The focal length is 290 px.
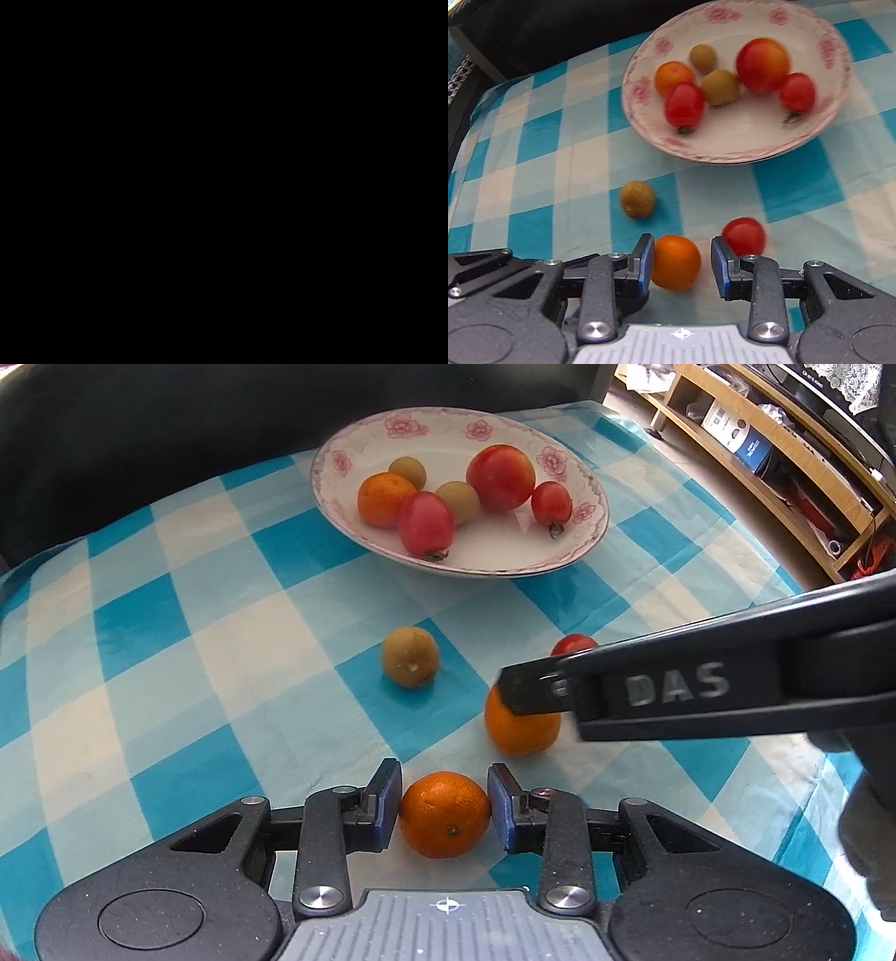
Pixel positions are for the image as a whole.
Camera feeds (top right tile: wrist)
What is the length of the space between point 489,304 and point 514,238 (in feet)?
0.689

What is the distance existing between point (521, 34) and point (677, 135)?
28.9 cm

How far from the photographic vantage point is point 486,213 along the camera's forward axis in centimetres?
26.5

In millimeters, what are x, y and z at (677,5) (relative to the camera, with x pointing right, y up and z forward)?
(5, 195, 284)

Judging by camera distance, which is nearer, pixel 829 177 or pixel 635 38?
pixel 829 177

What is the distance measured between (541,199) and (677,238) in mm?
163

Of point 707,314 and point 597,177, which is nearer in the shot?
point 707,314

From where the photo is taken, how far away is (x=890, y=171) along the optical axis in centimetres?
16.4

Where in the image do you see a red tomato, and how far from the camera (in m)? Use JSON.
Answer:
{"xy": [744, 236], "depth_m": 0.161}

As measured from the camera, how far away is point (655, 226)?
0.209 m

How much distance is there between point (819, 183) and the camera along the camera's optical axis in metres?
0.182

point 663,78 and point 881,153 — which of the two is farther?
point 663,78

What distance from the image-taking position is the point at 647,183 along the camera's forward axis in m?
0.207

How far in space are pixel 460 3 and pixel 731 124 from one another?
0.382 meters

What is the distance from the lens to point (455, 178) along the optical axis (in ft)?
1.135

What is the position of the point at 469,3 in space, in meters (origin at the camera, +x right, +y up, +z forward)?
(-0.269, 0.230, 0.265)

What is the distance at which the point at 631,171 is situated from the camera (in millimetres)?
236

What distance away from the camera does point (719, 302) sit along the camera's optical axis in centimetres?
17.3
